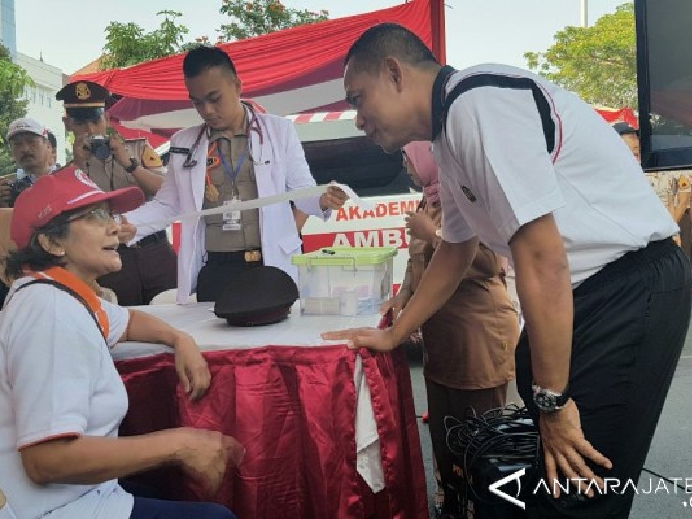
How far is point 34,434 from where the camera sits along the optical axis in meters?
1.18

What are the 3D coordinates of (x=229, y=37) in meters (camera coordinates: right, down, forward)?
(-2.53, -4.83, 13.92)

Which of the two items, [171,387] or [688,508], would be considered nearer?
[171,387]

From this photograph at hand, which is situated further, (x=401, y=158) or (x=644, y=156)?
(x=401, y=158)

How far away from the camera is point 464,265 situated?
72.6 inches

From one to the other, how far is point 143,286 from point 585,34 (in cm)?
2168

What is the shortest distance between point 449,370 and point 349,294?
532mm

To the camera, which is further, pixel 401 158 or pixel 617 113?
pixel 617 113

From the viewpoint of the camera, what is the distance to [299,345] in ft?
5.61

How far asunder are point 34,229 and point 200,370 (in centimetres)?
54

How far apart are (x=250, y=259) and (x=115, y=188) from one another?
1150 mm

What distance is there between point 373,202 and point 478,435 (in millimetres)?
3342

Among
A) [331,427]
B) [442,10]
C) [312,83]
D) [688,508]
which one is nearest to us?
[331,427]

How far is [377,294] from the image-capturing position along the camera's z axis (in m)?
2.17

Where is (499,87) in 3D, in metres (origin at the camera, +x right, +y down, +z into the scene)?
(0.28, -0.31, 1.16)

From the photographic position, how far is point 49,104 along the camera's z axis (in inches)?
1447

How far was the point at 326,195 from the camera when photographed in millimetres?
2200

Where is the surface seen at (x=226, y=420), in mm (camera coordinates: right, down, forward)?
(-330, 441, 1754)

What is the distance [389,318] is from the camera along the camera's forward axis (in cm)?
218

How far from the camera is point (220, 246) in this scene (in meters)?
2.60

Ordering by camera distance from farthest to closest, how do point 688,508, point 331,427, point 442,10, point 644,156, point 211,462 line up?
point 442,10 > point 688,508 > point 644,156 > point 331,427 > point 211,462

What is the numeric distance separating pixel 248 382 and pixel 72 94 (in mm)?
2212

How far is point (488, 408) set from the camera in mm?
2350
